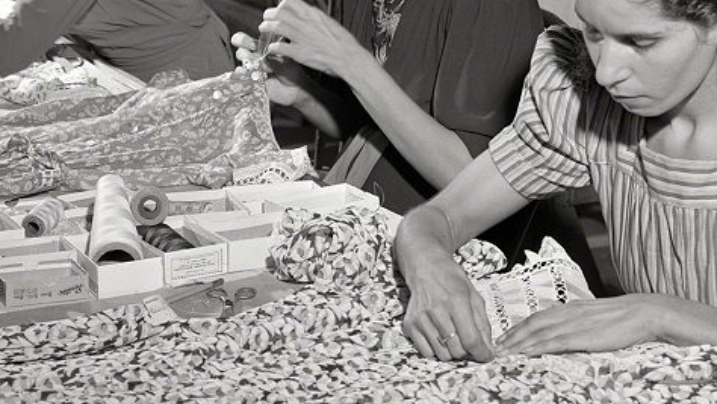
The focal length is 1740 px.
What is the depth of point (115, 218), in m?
2.383
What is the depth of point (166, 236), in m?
2.389
